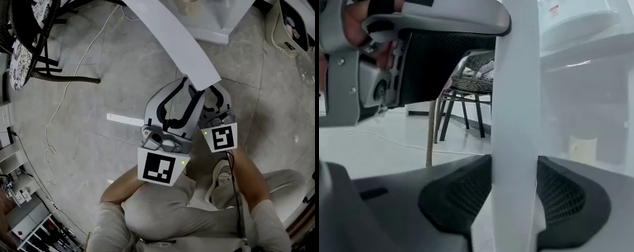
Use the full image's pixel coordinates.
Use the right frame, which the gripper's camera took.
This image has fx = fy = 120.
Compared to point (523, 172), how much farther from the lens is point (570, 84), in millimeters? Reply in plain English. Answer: Just about 106mm.
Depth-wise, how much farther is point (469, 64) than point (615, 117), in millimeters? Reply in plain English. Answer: By about 354mm.
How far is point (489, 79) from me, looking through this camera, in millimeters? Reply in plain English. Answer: It's about 562mm away.
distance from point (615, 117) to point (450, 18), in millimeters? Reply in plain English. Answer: About 289mm, straight-line.
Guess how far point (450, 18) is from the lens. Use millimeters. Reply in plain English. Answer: About 65mm.
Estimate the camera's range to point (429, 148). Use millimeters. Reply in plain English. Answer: Close to 535mm.
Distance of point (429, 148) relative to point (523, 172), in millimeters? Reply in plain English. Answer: Just about 490mm.
